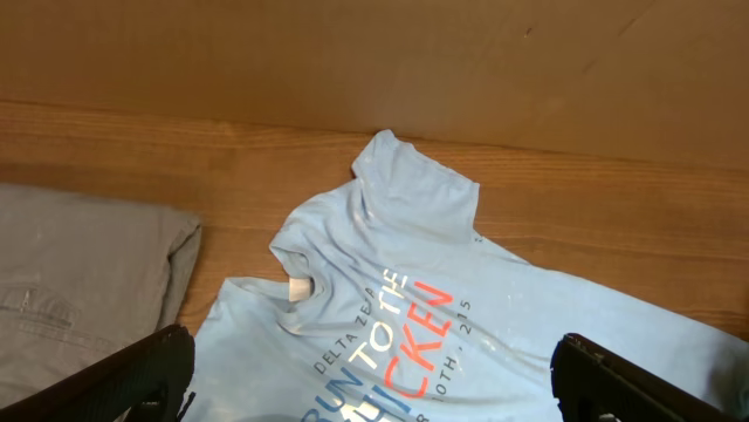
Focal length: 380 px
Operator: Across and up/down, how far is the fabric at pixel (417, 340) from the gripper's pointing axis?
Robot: 0.053 metres to the right; 0.295 metres down.
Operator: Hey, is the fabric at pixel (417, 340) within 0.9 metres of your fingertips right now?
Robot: Yes.
